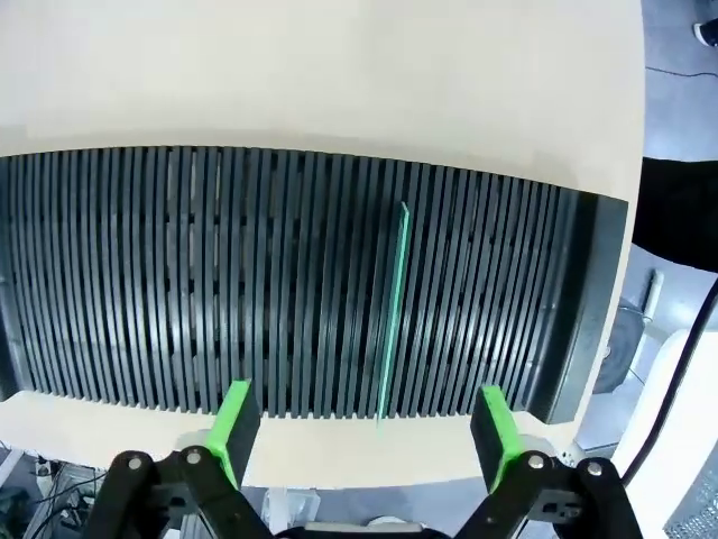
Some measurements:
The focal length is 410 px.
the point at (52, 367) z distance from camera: 23 centimeters
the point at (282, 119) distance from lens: 24 centimeters
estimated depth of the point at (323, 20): 22 centimeters
